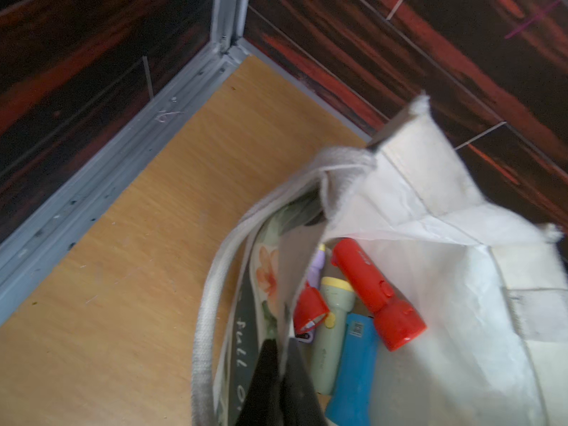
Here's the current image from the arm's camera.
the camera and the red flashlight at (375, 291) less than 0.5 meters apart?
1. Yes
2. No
1

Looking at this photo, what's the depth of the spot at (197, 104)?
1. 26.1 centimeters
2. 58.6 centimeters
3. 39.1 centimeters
3

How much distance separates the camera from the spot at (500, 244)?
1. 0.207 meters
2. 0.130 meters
1

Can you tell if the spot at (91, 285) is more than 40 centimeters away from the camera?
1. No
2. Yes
1

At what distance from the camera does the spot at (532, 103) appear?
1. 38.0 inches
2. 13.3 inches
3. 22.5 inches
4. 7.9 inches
2

